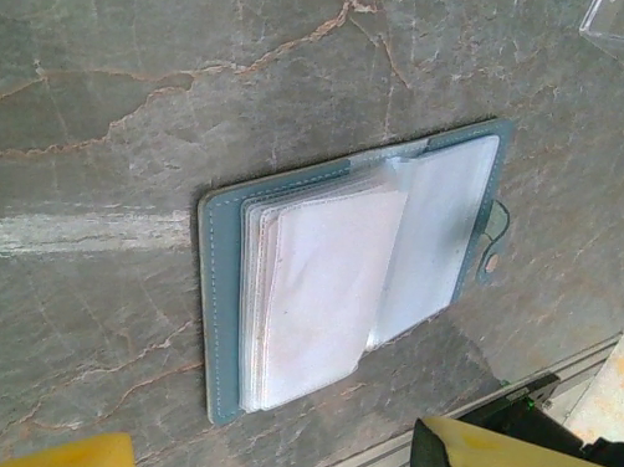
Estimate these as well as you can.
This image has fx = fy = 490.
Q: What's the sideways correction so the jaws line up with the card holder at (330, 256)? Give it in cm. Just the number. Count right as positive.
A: 2.0
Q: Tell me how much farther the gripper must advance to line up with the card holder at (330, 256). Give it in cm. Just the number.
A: 8.5
